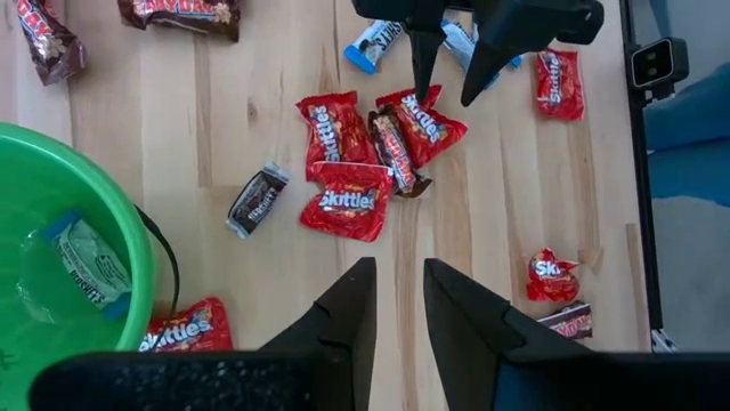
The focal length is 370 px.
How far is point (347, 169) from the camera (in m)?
0.342
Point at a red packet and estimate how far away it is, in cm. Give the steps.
Location: (340, 143)
Edge pixels: (323, 95), (339, 161)
Size in the image = sqrt((339 - 323)^2 + (161 - 95)^2) = 68 px
True size ≈ 6.2 cm
Distance = focal length * true size / size in the image = 370 * 6.2 / 68 = 33.7 cm
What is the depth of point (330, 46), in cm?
36.1
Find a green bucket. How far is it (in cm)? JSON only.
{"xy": [57, 327], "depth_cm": 27.8}
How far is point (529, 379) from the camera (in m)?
0.049
